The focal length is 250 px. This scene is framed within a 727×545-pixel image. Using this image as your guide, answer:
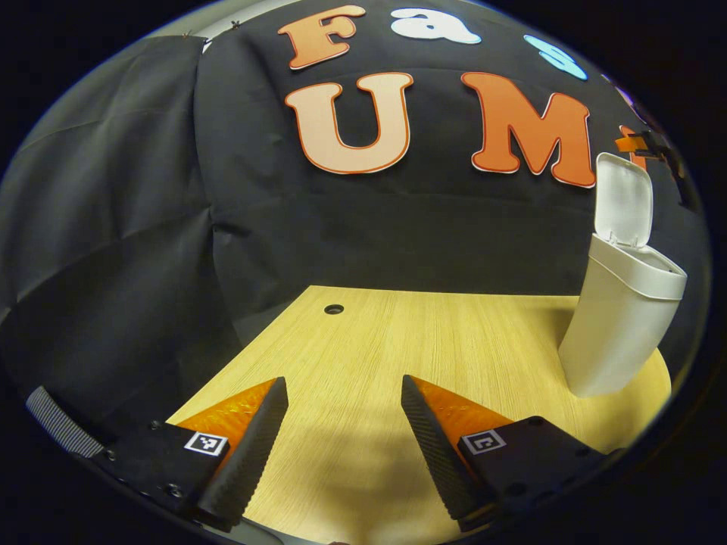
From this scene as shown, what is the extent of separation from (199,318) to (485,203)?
716mm

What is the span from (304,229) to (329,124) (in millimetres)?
274

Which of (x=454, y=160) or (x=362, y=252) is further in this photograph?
(x=362, y=252)

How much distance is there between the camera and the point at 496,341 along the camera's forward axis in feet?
1.21

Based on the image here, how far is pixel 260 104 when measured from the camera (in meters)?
0.40

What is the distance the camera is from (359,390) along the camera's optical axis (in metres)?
0.31

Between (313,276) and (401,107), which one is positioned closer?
(401,107)

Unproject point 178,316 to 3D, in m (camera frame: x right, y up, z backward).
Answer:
(-0.432, -0.117, -0.438)

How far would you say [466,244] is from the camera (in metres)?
0.47

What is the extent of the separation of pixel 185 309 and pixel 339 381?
0.42m

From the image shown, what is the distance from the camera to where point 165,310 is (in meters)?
0.41

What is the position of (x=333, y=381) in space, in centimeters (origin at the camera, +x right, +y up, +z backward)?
(-4.2, -18.4, -32.3)

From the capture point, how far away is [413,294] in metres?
0.56

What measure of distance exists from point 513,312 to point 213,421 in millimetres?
531

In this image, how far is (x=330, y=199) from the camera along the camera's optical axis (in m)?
0.49

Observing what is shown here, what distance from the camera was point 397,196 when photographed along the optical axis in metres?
0.45

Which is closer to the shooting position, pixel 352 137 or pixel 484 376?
pixel 484 376

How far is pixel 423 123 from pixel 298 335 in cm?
52.7

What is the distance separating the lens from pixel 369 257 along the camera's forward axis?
1.765ft

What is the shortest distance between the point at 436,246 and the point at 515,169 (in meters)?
0.25

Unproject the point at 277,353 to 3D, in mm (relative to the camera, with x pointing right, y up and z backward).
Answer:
(-151, -165, -389)
